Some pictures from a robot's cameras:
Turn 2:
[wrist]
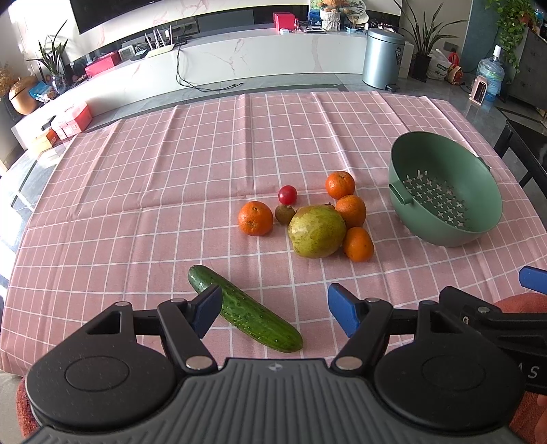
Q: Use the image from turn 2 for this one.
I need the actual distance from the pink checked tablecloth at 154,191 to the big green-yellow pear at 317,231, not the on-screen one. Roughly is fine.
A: Between the pink checked tablecloth at 154,191 and the big green-yellow pear at 317,231, the distance is 28 cm.
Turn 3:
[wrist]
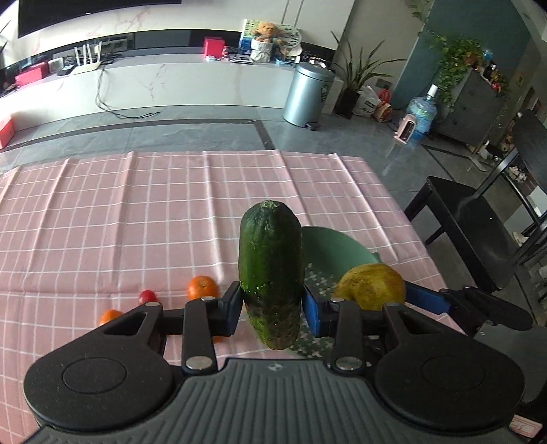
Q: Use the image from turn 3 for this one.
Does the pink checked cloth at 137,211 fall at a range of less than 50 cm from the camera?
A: yes
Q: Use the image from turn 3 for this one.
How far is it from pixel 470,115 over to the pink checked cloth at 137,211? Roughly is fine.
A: Going straight from pixel 470,115 to the pink checked cloth at 137,211 covers 317 cm.
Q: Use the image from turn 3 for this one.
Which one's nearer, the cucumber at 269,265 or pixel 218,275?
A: Checking the cucumber at 269,265 against pixel 218,275, the one with less depth is the cucumber at 269,265.
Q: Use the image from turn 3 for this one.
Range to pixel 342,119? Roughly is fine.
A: Relative to the camera, pixel 342,119 sits at a depth of 184 cm.
